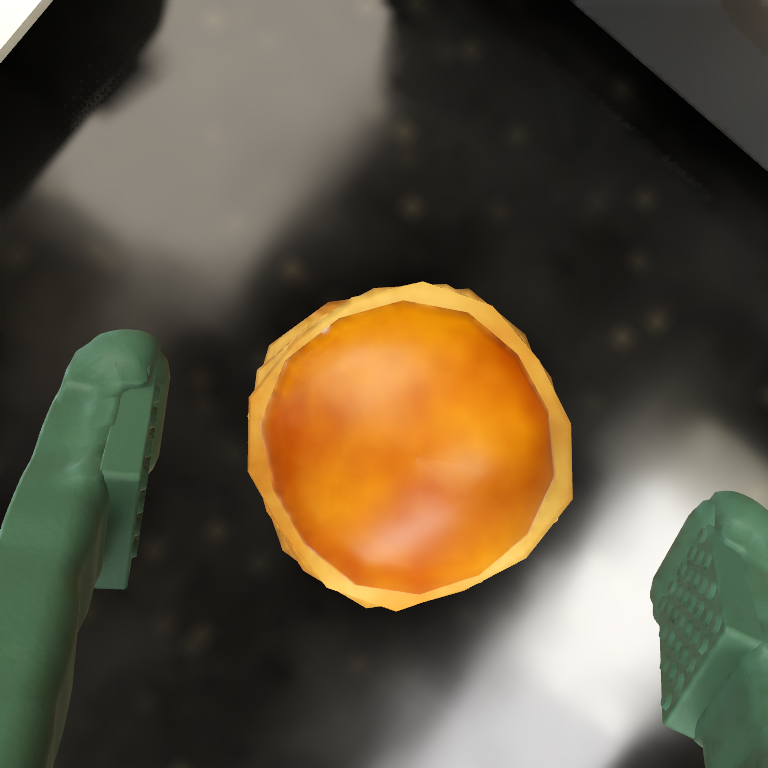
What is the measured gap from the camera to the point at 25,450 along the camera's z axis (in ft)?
0.60

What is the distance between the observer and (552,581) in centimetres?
19.0

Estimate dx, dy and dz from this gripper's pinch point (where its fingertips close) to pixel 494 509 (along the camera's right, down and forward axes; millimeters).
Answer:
(17, 11, 18)

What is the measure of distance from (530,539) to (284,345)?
78 mm

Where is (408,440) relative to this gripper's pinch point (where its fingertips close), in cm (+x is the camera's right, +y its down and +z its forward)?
(-0.2, -0.5, 1.4)

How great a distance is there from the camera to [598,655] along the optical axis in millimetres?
191

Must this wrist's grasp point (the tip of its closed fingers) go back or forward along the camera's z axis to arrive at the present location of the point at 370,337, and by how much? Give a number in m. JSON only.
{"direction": "forward", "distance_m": 0.019}

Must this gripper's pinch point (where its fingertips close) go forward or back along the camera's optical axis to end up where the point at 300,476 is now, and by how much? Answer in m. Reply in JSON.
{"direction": "forward", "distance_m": 0.018}

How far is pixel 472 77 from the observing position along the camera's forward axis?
0.19m

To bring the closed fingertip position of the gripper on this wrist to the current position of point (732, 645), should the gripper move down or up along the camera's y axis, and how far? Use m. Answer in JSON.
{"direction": "down", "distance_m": 0.020}

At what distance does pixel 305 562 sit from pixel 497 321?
76mm

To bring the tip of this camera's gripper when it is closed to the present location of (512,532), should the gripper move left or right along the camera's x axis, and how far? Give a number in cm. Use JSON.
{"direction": "right", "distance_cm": 2.2}

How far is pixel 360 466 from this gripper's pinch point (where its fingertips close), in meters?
0.02

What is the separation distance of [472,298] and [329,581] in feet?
0.26

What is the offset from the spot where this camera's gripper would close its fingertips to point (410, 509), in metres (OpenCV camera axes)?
(-0.002, 0.010, 0.015)

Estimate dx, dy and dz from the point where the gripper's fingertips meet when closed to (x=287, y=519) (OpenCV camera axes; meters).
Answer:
(-0.031, 0.015, 0.028)

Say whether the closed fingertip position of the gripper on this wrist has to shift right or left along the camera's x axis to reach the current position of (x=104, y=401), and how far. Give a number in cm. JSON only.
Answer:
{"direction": "left", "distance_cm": 5.2}

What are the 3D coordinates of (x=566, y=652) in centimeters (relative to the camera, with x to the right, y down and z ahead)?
(5.1, 7.5, 19.1)

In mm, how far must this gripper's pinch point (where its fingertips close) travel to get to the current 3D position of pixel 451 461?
16

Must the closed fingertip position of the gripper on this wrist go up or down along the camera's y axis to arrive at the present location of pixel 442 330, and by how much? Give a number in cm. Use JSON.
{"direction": "up", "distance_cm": 3.0}
